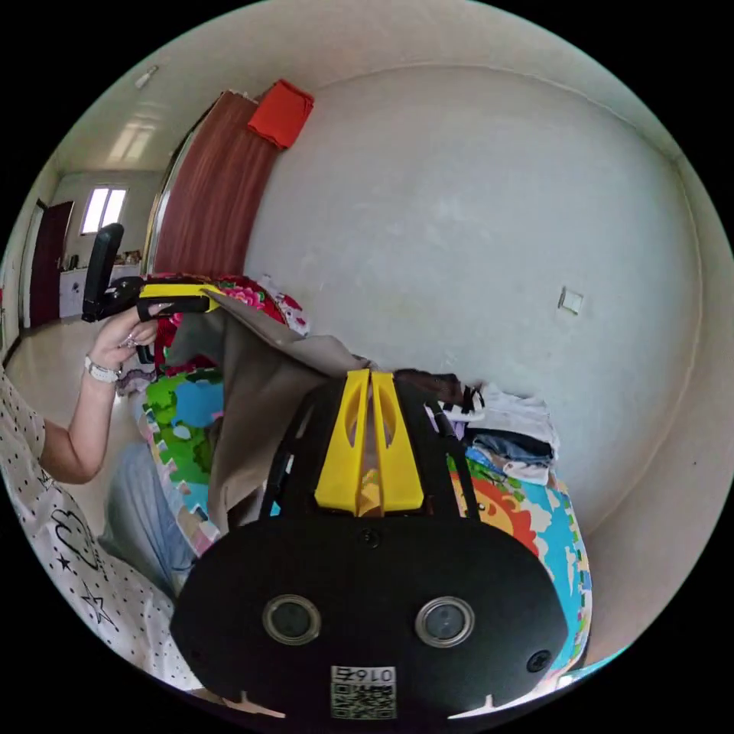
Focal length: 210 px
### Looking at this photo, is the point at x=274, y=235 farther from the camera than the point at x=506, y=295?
yes

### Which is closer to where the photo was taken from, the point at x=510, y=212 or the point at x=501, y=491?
Of the point at x=510, y=212 and the point at x=501, y=491, the one in front from the camera's view is the point at x=501, y=491.

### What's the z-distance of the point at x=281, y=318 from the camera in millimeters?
The point at x=281, y=318 lies at roughly 1020 mm from the camera.

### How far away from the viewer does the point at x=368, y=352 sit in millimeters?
In this image, the depth of the point at x=368, y=352 is roughly 1111 mm.

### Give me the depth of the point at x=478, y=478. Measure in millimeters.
The depth of the point at x=478, y=478 is 564 mm.

